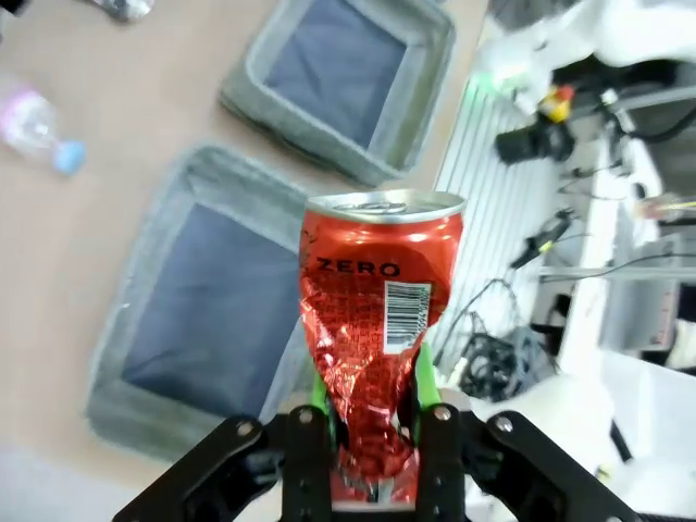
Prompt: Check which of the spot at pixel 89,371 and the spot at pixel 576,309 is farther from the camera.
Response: the spot at pixel 576,309

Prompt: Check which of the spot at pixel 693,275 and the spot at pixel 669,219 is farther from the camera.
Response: the spot at pixel 669,219

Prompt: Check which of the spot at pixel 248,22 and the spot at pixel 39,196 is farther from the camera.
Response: the spot at pixel 248,22

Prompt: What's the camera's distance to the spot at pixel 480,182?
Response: 80.6 centimetres

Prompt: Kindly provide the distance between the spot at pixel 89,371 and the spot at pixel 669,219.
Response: 150.2 centimetres

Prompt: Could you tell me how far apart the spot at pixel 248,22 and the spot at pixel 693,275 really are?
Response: 90.1 centimetres

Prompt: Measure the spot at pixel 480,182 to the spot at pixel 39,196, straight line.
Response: 78.2 centimetres

